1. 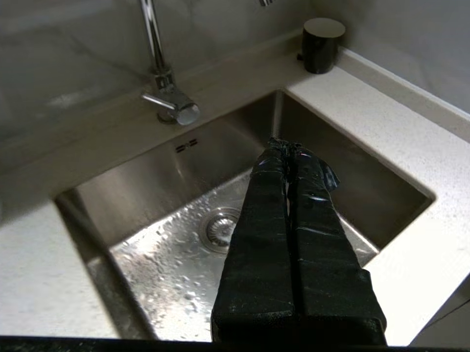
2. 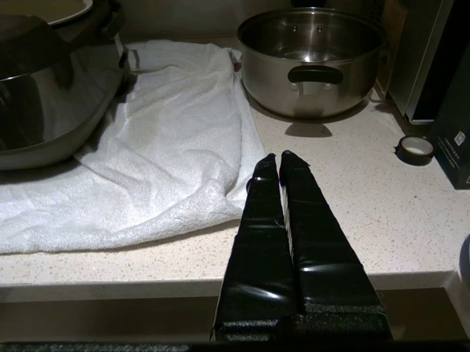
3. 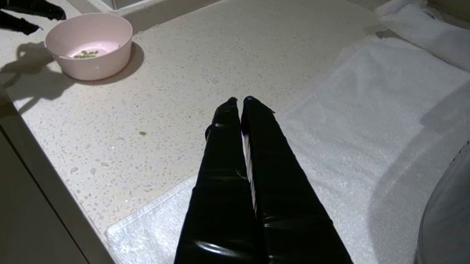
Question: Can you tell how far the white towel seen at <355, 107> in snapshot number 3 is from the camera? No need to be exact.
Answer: approx. 0.44 m

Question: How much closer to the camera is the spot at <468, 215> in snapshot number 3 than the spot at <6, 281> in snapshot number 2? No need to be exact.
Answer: 0.14 m

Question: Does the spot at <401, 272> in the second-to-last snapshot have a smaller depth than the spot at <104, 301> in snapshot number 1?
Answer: yes

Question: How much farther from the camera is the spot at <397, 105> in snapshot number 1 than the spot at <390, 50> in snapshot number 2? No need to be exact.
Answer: 0.12 m

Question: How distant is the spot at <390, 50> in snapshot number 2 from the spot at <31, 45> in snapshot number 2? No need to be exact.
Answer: approx. 0.53 m

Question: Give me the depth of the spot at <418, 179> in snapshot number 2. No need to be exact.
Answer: approx. 0.43 m

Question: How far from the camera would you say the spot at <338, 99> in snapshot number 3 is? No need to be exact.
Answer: approx. 0.45 m

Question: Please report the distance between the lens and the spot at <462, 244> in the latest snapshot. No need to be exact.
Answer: approx. 0.22 m

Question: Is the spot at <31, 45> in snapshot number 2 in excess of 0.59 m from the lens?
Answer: no

